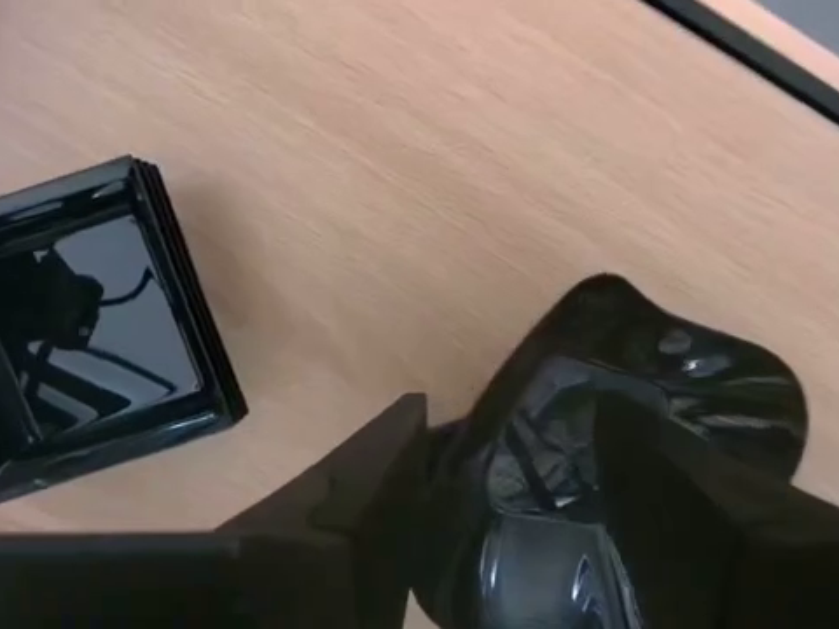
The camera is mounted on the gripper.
Prompt: To keep the part of the rounded leaf-shaped black plate @ 696,378 in view, which half of the photo should you cover, the right or left?
(A) left
(B) right
Response: A

Prompt: If a hook dragged the square plate @ 56,332 horizontally until it lined up with the picture's centre, would it move right or left?
(A) right
(B) left
Response: A

